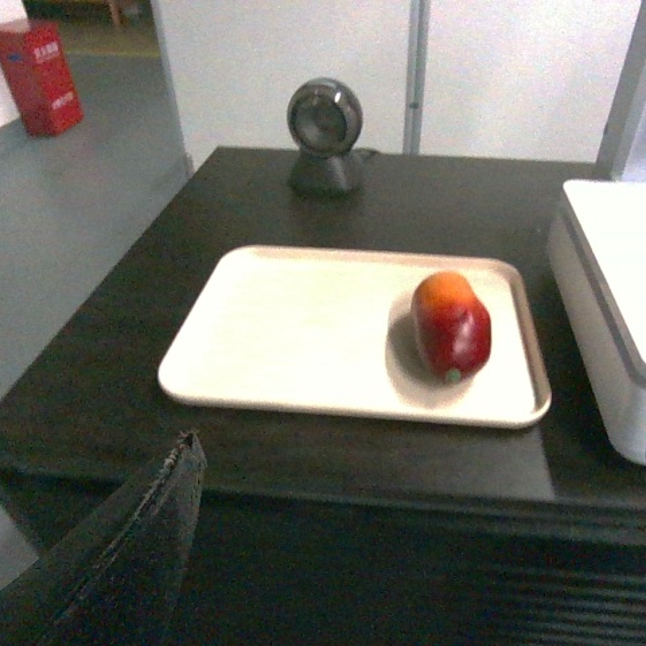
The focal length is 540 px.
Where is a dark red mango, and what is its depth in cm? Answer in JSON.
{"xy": [450, 325], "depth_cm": 40.2}
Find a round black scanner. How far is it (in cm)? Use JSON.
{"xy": [325, 133], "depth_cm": 66.3}
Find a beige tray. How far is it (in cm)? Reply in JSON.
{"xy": [292, 330], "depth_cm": 47.6}
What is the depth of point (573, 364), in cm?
44.6
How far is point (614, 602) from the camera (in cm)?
39.7
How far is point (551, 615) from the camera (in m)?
0.413
